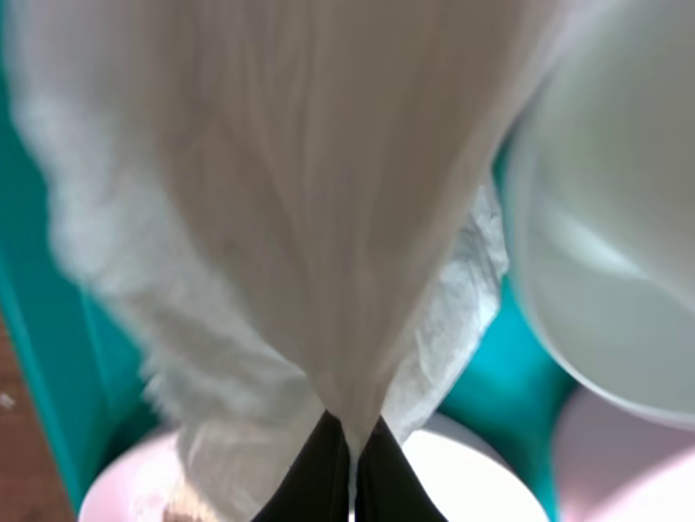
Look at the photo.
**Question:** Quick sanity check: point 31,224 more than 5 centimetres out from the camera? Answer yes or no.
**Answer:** Yes

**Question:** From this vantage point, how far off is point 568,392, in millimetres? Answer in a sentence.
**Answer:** Point 568,392 lies at roughly 158 millimetres from the camera.

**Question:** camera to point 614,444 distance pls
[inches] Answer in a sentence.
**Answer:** Point 614,444 sits 5 inches from the camera.

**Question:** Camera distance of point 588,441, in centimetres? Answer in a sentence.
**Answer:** The depth of point 588,441 is 14 centimetres.

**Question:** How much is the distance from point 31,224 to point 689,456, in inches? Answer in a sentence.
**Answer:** The straight-line distance between point 31,224 and point 689,456 is 7 inches.

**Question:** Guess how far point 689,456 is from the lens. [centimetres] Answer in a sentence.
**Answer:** The distance between the lens and point 689,456 is 11 centimetres.

